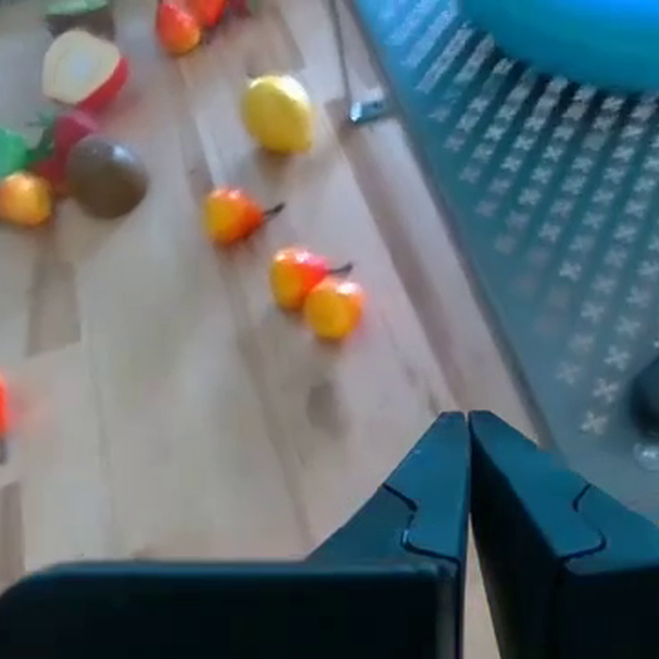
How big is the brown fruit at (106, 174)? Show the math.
Actual size ≈ 4.5 cm
Opposite edges: (79, 202), (130, 151)
Size in the image = √((130 − 79)² + (202 − 151)²) = 72 px
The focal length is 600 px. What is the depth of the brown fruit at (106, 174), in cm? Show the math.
Depth = focal length × actual size ÷ size in the image = 600 × 4.5 ÷ 72 = 37.5 cm
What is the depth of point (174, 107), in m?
0.423
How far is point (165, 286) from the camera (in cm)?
35.1
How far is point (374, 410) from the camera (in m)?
0.312
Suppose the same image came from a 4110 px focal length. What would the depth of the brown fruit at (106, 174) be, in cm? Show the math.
Depth = focal length × actual size ÷ size in the image = 4110 × 4.5 ÷ 72 = 256.9 cm
